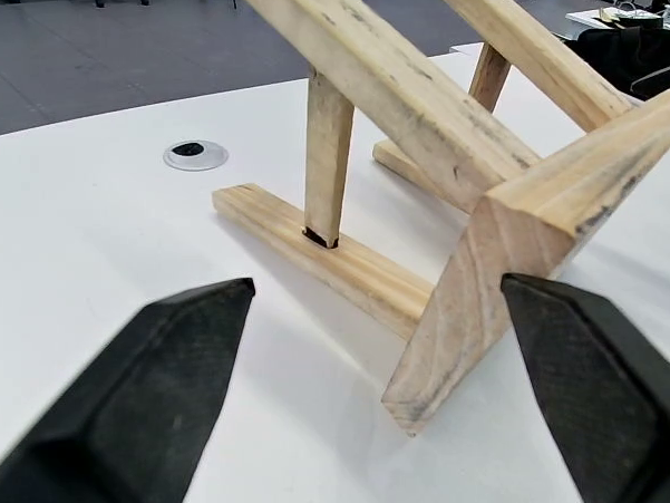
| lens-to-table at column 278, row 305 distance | 239 mm |
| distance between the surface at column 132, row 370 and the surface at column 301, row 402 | 150 mm |
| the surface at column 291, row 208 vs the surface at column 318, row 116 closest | the surface at column 318, row 116 |
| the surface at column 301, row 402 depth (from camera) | 189 mm |
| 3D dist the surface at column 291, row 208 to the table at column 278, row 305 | 92 mm |
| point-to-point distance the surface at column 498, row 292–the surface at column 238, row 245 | 224 mm |
